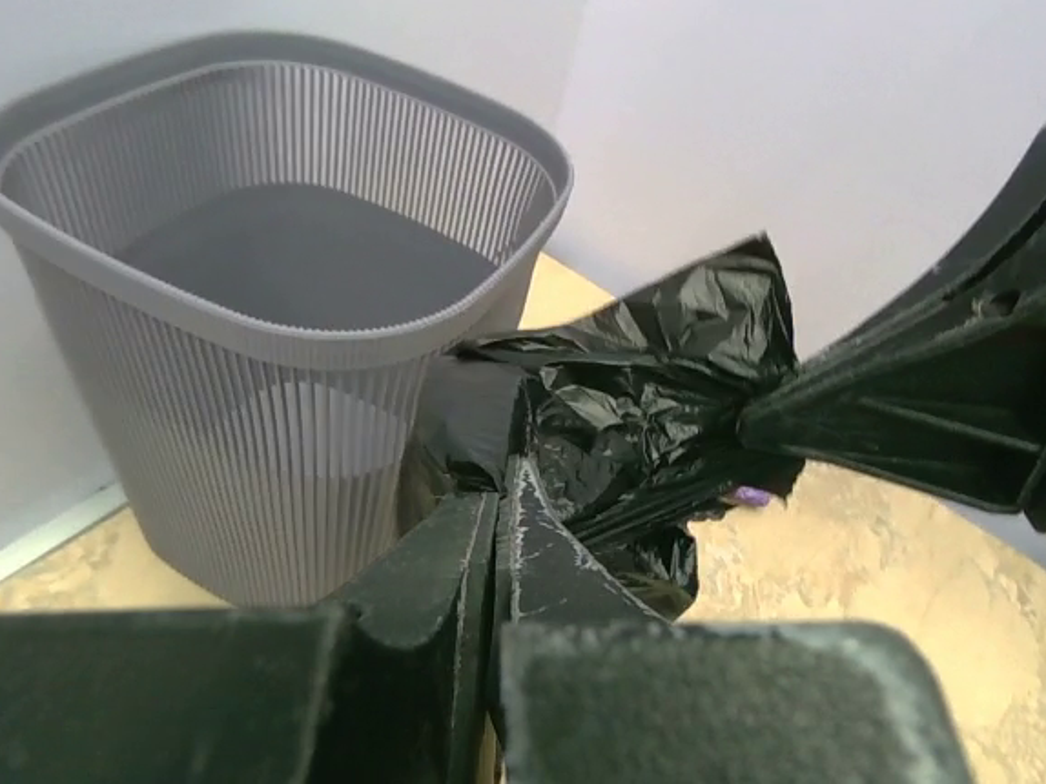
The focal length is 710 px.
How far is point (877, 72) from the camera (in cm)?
59.4
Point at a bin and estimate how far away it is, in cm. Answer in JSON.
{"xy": [257, 223], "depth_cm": 50.0}
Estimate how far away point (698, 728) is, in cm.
3.1
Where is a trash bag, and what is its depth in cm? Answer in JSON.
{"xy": [625, 396], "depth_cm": 20.5}
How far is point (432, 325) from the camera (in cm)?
28.0
